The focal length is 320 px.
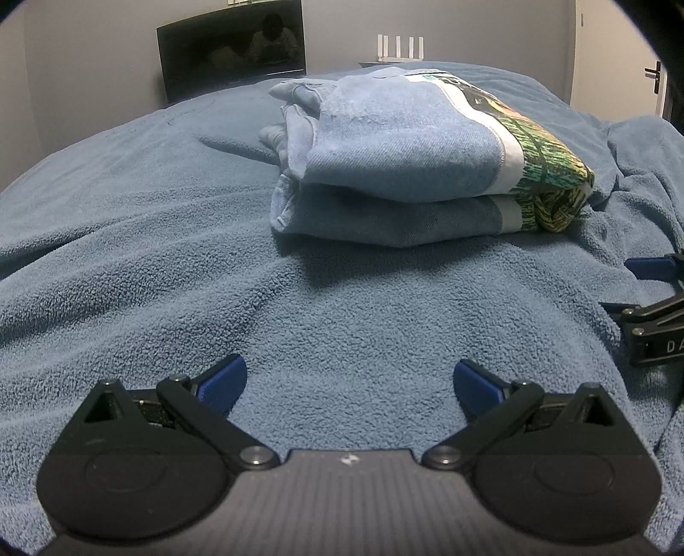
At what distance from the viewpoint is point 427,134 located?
17.9 cm

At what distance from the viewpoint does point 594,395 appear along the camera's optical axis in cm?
7.1

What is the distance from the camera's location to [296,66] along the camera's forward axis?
5.009 ft

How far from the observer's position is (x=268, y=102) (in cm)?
56.3

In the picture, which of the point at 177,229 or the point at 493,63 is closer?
the point at 177,229

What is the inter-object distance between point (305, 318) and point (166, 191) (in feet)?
0.694

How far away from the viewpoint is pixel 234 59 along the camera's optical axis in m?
1.394

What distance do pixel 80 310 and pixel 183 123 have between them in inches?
21.03

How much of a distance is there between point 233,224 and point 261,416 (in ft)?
0.505

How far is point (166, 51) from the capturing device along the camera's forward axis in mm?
1222

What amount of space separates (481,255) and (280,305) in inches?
5.09

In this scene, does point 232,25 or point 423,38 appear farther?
point 423,38

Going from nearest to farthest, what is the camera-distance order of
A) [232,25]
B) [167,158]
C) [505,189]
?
[505,189], [167,158], [232,25]

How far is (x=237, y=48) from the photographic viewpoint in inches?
53.36

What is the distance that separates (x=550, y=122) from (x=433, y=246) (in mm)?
526

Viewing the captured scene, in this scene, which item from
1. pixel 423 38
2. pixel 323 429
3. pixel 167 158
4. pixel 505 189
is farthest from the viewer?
pixel 423 38

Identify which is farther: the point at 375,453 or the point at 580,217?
the point at 580,217

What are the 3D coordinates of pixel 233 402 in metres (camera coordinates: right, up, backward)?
(-0.049, -0.048, -0.124)

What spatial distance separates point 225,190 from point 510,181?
9.23 inches

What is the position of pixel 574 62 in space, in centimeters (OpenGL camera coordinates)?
(201.4, 200.2, -173.6)

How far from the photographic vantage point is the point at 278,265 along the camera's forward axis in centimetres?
18.8

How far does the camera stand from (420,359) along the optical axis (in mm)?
149

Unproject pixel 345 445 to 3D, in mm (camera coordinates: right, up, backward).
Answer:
(-1, -61, -114)
